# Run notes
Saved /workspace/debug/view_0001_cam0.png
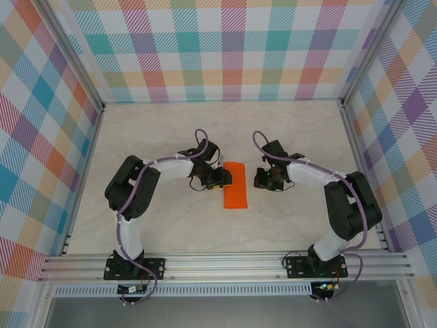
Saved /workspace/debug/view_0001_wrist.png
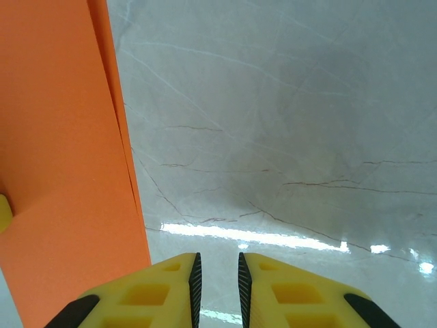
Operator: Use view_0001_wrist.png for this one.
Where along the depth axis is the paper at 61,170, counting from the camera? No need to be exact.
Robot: 136 mm.
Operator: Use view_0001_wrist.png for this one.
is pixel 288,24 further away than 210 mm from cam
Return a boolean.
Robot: False
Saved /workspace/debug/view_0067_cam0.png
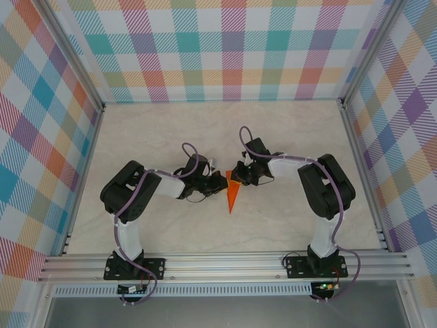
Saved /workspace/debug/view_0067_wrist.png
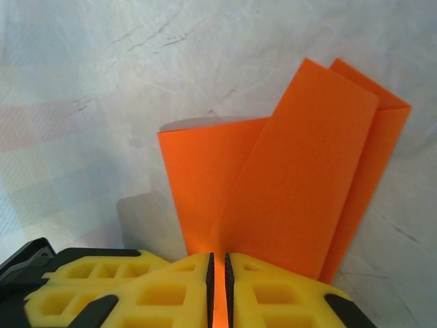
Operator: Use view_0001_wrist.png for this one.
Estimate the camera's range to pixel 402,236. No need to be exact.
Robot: Pixel 402,236 sits about 94 mm away.
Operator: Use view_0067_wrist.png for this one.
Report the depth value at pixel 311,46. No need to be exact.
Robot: About 61 mm from the camera.
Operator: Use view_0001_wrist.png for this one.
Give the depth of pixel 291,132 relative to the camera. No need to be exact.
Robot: Somewhere near 97 mm.
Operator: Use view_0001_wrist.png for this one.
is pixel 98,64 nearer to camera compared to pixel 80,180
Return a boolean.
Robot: True
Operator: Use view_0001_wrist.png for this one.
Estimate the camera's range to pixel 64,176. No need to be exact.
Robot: It's roughly 137 mm from the lens.
